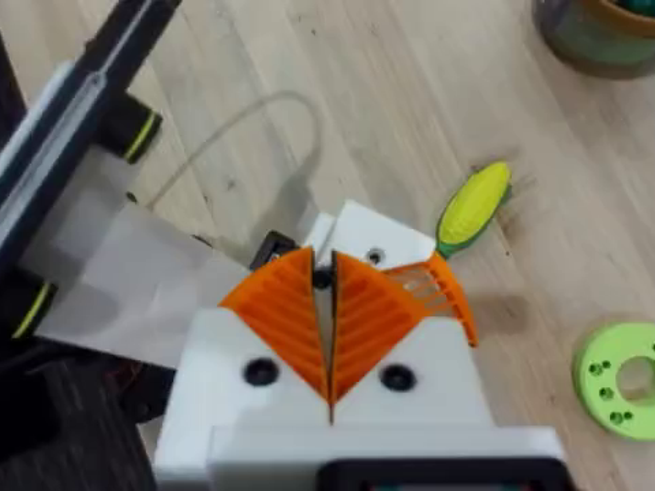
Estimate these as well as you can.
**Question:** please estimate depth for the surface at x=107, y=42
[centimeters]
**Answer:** 14.7 cm.

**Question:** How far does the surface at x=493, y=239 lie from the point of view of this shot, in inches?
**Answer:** 16.9 in.

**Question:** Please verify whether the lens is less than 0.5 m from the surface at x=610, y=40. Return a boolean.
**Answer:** True

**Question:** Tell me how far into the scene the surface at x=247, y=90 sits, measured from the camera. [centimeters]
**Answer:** 46.4 cm.

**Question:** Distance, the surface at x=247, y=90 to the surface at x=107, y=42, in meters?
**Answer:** 0.329 m.

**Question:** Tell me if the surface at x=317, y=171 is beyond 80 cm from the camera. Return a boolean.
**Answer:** False

